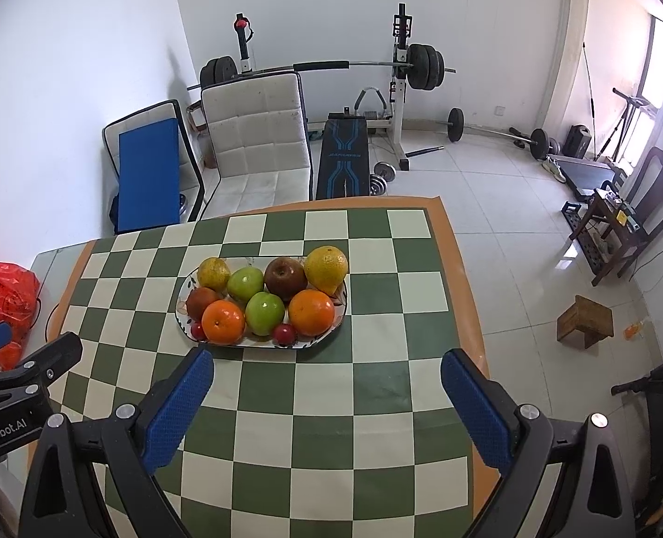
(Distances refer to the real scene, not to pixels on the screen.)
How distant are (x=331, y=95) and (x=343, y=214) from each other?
5.945ft

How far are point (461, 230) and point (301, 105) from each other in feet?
3.604

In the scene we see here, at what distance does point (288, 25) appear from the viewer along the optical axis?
1431 mm

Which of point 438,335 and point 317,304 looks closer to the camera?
point 317,304

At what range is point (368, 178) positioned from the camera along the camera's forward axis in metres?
1.559

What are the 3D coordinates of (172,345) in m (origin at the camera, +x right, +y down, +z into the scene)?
(-0.265, 0.129, 0.415)

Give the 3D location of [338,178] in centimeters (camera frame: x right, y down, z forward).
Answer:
(3.8, -51.7, 157.3)

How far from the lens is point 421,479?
290 mm

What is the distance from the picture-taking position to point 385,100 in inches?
74.82

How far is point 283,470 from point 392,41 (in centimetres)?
233.0

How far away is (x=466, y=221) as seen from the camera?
1.554m

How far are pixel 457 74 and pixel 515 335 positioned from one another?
1.976m

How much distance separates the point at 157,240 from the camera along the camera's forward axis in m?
0.556

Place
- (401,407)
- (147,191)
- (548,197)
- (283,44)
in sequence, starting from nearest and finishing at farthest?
(401,407)
(147,191)
(283,44)
(548,197)

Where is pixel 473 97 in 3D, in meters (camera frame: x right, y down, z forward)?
(1.218, -1.462, 1.908)

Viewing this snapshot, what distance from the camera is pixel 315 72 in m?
1.746

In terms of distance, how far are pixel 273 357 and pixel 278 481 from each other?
0.185 metres

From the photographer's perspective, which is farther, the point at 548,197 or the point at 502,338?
the point at 548,197

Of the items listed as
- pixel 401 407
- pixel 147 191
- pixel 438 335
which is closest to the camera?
pixel 401 407

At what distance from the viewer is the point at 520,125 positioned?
205.5 cm

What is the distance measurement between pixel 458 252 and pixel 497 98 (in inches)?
92.75

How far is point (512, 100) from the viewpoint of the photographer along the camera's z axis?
6.090 feet

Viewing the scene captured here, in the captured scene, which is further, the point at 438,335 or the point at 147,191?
the point at 147,191
